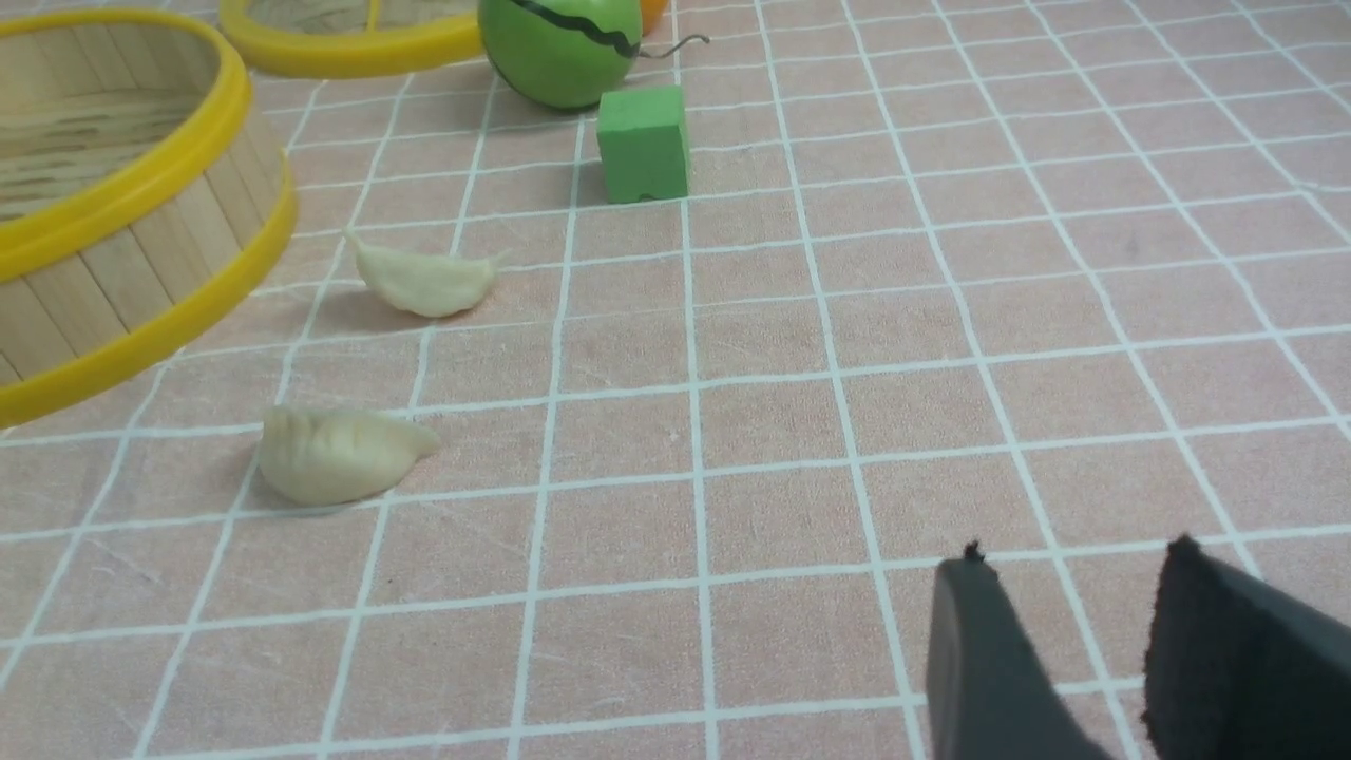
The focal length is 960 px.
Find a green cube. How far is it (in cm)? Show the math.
Location: (643, 144)
Opposite edges: (637, 88), (648, 201)
Size in pixels = sqrt((648 - 637)**2 + (201 - 88)**2) = 114 px
True size ~ 4.8 cm
Depth = focal length * true size / size in pixels = 960 * 4.8 / 114 = 40.4 cm
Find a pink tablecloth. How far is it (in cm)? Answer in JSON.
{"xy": [950, 316], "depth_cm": 34.1}
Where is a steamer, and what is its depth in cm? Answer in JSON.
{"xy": [106, 276], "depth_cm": 33.4}
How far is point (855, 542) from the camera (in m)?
0.273
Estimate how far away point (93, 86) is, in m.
0.461
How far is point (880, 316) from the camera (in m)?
0.345
